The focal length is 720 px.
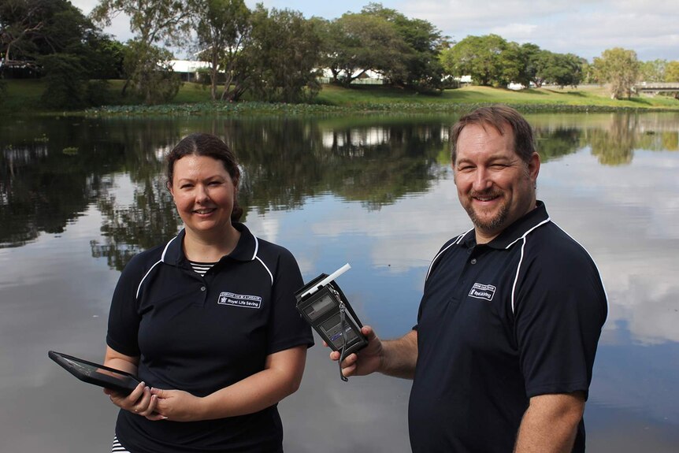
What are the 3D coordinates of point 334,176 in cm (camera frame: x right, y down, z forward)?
(-12, -121, 1762)

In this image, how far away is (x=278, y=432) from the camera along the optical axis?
115 inches

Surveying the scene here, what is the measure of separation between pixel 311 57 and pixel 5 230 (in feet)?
185

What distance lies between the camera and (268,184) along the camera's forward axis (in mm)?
15844

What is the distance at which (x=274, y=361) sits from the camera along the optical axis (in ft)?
9.16

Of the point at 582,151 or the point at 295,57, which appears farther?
the point at 295,57

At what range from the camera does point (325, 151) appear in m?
24.4

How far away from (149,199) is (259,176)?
393cm

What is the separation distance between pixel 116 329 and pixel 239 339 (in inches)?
22.3

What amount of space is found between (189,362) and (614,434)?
3017 millimetres

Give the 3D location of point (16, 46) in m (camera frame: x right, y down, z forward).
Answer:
(-25.16, -14.03, 56.28)

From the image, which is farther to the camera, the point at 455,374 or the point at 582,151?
the point at 582,151

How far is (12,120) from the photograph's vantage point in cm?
4356

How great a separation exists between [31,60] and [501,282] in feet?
217

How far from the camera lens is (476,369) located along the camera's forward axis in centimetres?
232

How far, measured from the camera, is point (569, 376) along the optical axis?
2.10m

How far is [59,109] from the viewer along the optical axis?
53.7 meters

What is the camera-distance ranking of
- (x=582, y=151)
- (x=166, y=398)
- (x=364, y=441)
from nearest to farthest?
(x=166, y=398) → (x=364, y=441) → (x=582, y=151)

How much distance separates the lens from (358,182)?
16.6m

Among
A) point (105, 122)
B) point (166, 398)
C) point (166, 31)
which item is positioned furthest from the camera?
point (166, 31)

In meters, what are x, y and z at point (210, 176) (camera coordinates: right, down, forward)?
(-0.52, -0.20, 2.90)

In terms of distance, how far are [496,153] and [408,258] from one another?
20.8 ft

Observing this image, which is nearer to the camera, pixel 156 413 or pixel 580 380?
pixel 580 380
